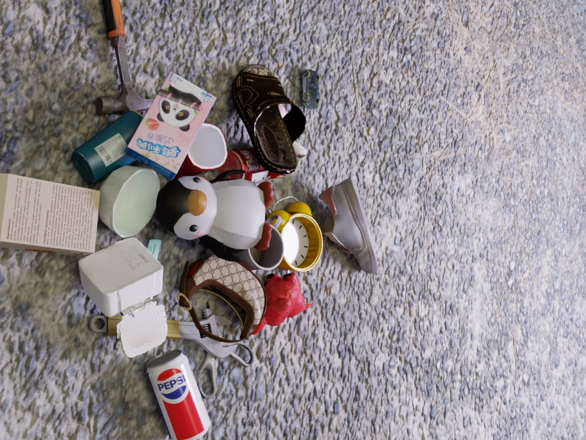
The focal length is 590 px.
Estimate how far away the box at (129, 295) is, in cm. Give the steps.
Edge pixels: (104, 248), (163, 342)
True size ≈ 17.2 cm
Size in pixels = √((163 - 104)² + (342 - 248)²) = 111 px
Distance from the camera = focal length · true size / size in pixels = 590 · 17.2 / 111 = 91.4 cm
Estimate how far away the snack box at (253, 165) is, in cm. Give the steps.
Edge pixels: (226, 158), (283, 175)
True size ≈ 11.2 cm
Size in pixels = √((283 - 226)² + (175 - 158)²) = 59 px
Distance from the camera = focal length · true size / size in pixels = 590 · 11.2 / 59 = 112.0 cm
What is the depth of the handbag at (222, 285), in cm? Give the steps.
Edge pixels: (177, 298), (265, 298)
True size ≈ 15.2 cm
Size in pixels = 265 - 177 = 88 px
Distance from the camera = focal length · true size / size in pixels = 590 · 15.2 / 88 = 101.9 cm
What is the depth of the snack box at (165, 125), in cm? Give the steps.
Edge pixels: (194, 84), (148, 166)
True size ≈ 14.8 cm
Size in pixels = √((194 - 148)² + (166 - 84)²) = 94 px
Distance from the camera = focal length · true size / size in pixels = 590 · 14.8 / 94 = 92.9 cm
